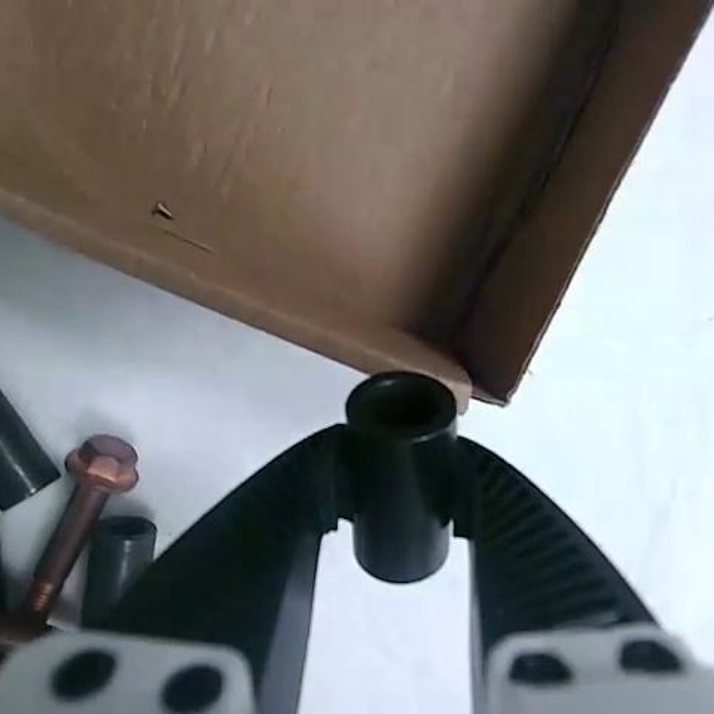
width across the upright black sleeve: 20 mm
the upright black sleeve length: 42 mm
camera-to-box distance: 185 mm
